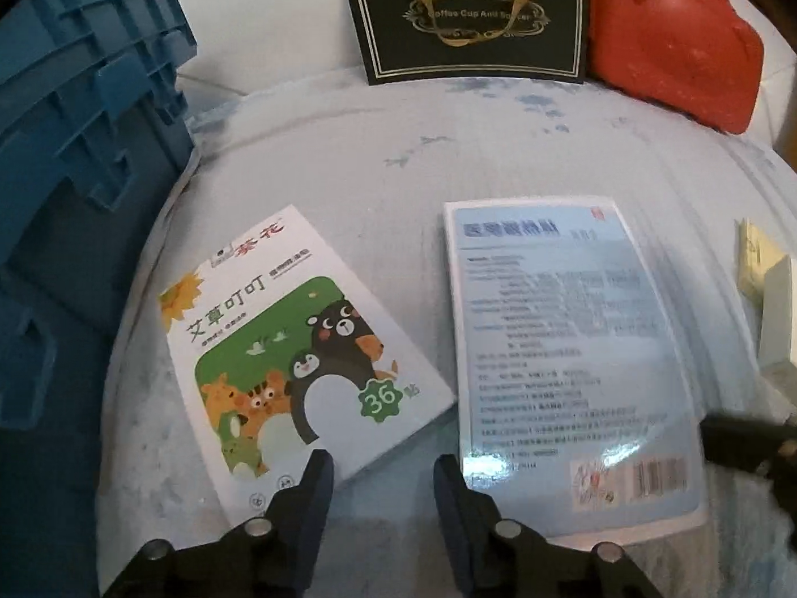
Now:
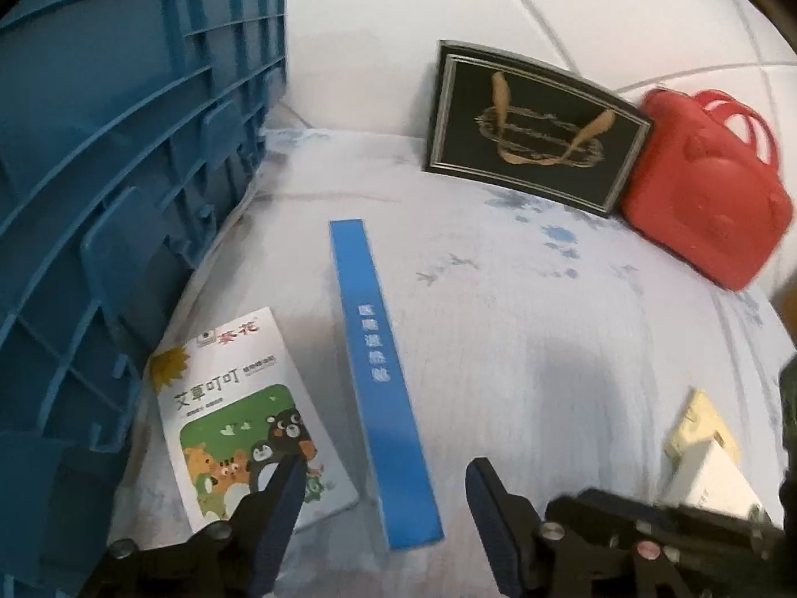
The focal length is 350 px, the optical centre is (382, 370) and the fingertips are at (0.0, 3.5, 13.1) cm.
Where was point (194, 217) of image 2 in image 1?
[104, 162]
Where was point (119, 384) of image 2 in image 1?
[26, 341]
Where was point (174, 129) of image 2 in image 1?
[59, 84]
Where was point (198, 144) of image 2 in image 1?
[93, 95]
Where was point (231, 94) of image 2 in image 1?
[124, 50]
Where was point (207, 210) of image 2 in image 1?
[119, 154]
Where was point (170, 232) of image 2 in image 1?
[74, 174]
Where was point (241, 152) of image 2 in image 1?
[154, 103]
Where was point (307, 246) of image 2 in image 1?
[270, 173]
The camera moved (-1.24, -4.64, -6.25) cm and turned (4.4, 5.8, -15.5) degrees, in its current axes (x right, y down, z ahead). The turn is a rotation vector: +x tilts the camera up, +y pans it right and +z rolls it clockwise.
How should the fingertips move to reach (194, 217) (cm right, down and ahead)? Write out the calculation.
In image 1: (104, 162)
Lens distortion: too large to triangulate
Estimated depth: about 16.9 cm
Right of the camera: about -11.0 cm
Down from the camera: about -9.0 cm
Offset = (right, down, depth) - fingertips = (-11.0, -9.0, 16.9) - (0.0, 3.5, 13.1) = (-11.0, -12.5, 3.8) cm
Would closing now pinch that exact spot? no
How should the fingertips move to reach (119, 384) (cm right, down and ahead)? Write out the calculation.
In image 1: (26, 341)
Lens distortion: too large to triangulate
Estimated depth: about 13.1 cm
Right of the camera: about -12.4 cm
Down from the camera: about 0.6 cm
Offset = (right, down, depth) - fingertips = (-12.4, 0.6, 13.1) - (0.0, 3.5, 13.1) = (-12.4, -2.9, 0.0) cm
Would closing now pinch that exact spot? no
